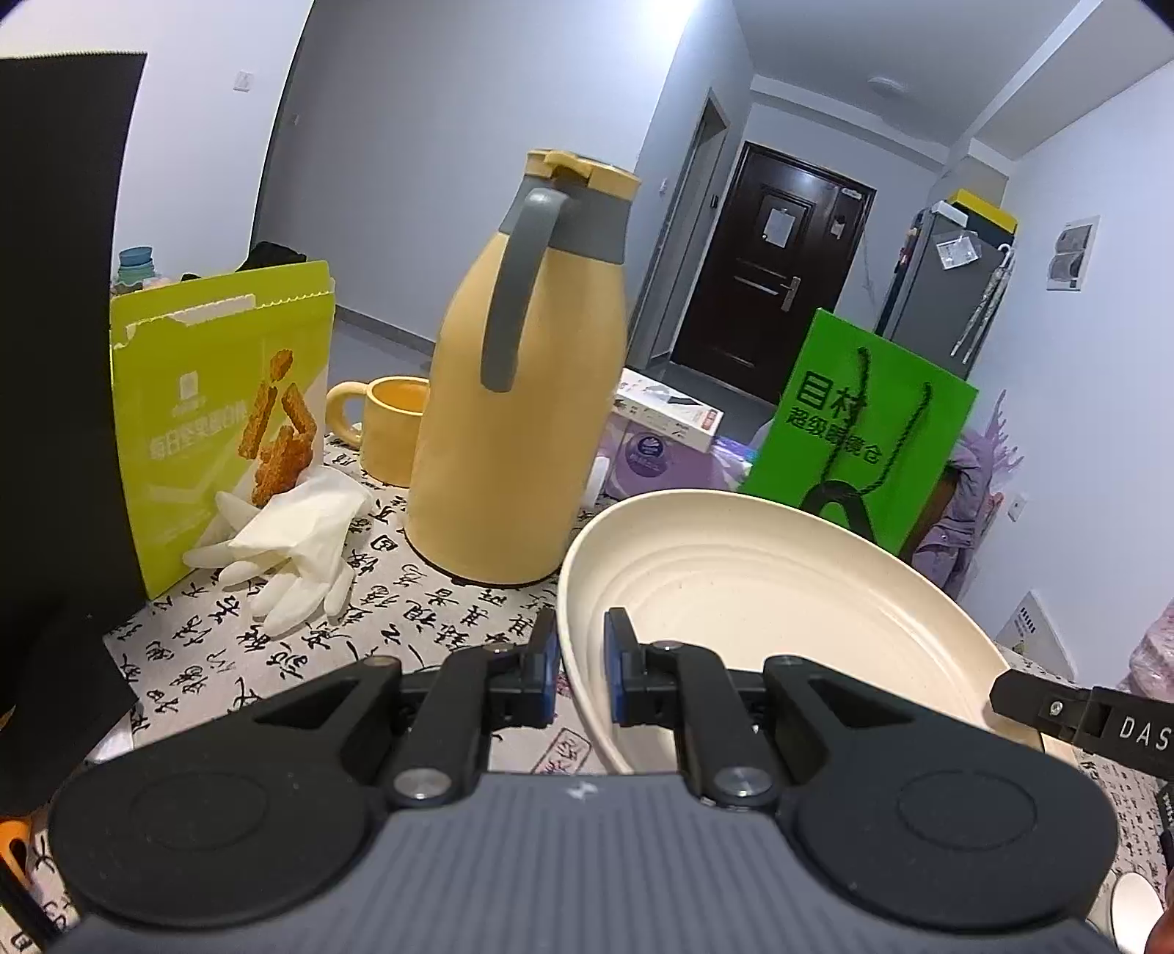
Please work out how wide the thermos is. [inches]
5.3
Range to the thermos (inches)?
13.7
